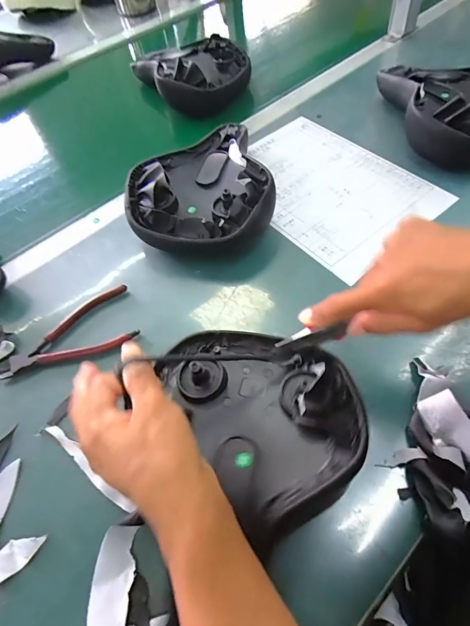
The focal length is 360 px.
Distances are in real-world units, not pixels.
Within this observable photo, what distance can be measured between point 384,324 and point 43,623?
1.105ft

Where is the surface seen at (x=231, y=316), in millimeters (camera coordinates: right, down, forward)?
(-4, 4, 409)

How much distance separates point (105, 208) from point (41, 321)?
0.196 m

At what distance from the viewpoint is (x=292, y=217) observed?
472 mm

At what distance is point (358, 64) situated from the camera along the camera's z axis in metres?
0.675

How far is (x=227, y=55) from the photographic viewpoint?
0.654 metres

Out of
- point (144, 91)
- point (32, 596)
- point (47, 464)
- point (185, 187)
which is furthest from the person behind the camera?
point (144, 91)

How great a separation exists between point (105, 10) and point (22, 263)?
1.034m

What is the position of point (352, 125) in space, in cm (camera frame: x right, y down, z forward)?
(19.8, -31.4, 58.0)

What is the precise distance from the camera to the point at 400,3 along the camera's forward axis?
696mm

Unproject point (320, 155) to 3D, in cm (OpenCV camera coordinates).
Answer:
(13.3, -24.5, 54.1)

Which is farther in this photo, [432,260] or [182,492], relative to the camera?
[432,260]

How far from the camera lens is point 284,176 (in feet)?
1.713

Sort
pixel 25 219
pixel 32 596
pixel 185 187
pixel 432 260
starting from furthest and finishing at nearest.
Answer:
1. pixel 25 219
2. pixel 185 187
3. pixel 32 596
4. pixel 432 260

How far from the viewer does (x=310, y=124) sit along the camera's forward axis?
582 millimetres

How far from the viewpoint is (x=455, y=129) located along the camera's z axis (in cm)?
44.2

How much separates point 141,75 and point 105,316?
0.587 meters

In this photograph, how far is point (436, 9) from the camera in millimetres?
768

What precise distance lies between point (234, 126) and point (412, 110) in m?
0.252

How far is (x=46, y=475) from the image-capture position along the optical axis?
1.095 feet

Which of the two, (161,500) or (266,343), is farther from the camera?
(266,343)

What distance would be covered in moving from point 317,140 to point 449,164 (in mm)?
198

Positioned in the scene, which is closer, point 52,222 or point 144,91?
point 52,222
